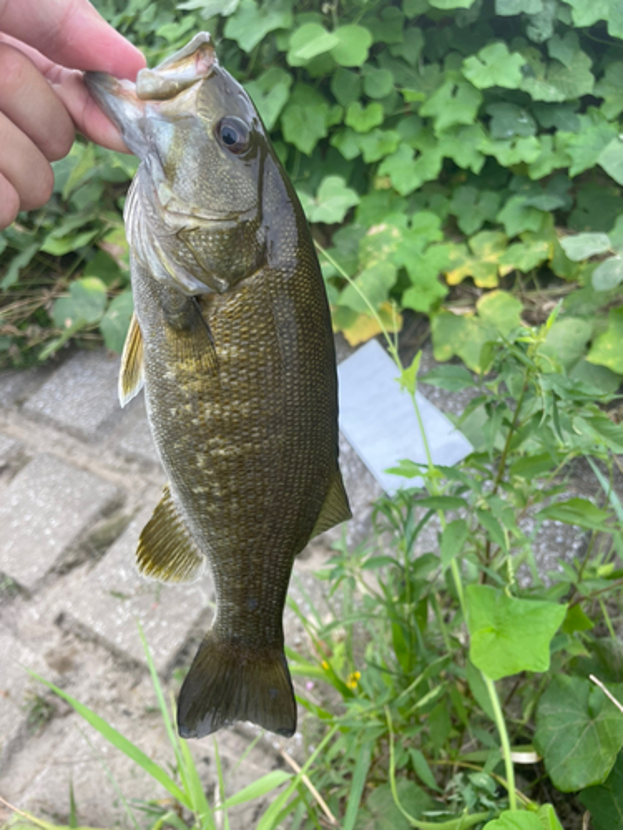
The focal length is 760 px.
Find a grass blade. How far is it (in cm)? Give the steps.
Position in the image: (120, 742)
Endpoints: (29, 671), (191, 805)
Apparent size = √((191 - 29)² + (805 - 671)²) = 210 px
Actual size ≈ 14.6 cm
Depth = focal length · actual size / apparent size = 760 · 14.6 / 210 = 52.8 cm
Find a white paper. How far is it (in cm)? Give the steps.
Position in the image: (391, 419)
Endpoints: (343, 362), (442, 465)
Apparent size = √((442 - 343)² + (465 - 362)²) = 143 px
Actual size ≈ 16.5 cm
Depth = focal length · actual size / apparent size = 760 · 16.5 / 143 = 87.7 cm
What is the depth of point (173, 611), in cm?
76.6
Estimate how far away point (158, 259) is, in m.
0.457
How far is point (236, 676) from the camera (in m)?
0.500
